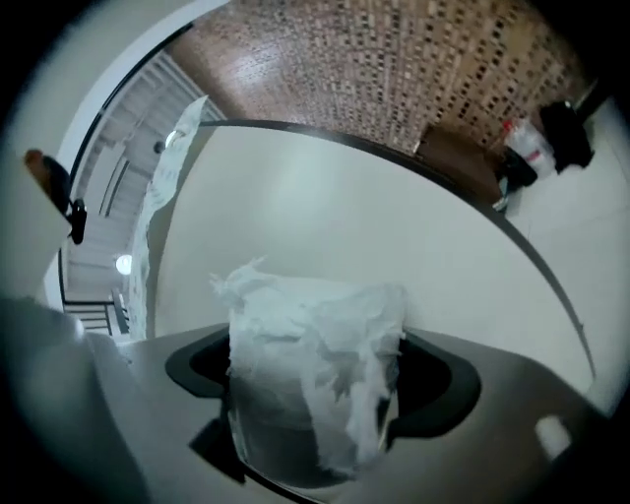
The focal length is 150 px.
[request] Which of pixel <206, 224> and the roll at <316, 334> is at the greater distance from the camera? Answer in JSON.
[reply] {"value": "pixel <206, 224>"}
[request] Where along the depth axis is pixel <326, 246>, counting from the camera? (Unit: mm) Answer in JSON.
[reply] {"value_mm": 146}
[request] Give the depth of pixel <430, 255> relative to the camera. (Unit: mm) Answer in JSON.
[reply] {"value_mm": 113}
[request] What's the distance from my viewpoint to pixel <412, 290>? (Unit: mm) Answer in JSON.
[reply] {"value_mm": 115}
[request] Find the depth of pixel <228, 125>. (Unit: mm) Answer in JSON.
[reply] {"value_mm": 232}
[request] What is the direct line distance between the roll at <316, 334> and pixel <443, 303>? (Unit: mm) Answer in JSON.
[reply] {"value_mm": 122}
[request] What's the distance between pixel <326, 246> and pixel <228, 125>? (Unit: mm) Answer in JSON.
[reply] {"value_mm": 337}
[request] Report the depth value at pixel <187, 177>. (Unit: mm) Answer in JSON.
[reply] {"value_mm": 262}
